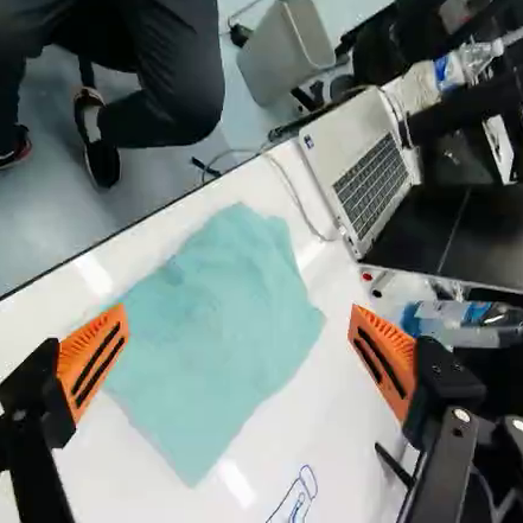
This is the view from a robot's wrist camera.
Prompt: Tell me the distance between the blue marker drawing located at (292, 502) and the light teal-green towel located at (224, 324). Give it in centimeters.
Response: approx. 23.1 cm

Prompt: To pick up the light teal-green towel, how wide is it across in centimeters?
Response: approx. 22.7 cm

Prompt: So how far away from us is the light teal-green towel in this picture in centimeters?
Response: approx. 26.7 cm

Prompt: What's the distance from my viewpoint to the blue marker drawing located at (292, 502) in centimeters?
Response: approx. 31.5 cm

